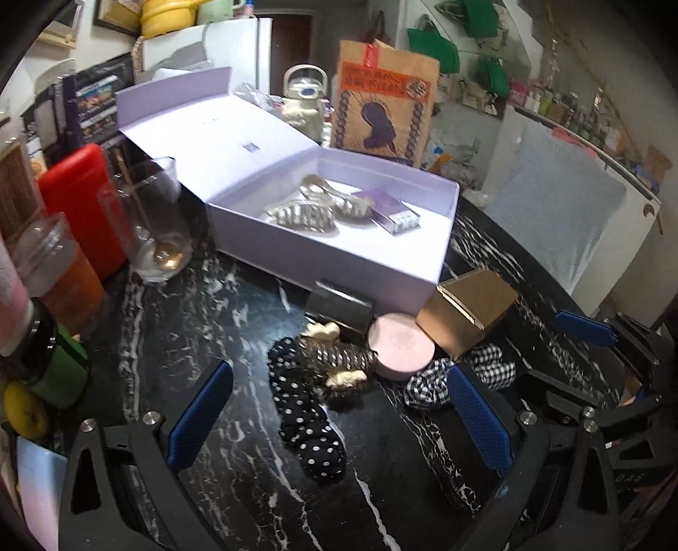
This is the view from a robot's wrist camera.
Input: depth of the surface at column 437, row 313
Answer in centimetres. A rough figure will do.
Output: It's roughly 17 centimetres from the lens.
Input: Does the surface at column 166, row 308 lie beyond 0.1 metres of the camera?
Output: Yes
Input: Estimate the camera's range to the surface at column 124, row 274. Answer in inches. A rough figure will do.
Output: Around 9 inches.
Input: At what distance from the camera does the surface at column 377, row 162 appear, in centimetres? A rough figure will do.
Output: The camera is 35 centimetres from the surface at column 377, row 162.
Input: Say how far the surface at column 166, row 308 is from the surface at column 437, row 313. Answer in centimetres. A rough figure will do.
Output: The distance is about 23 centimetres.
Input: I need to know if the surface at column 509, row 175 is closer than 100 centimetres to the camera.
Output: Yes
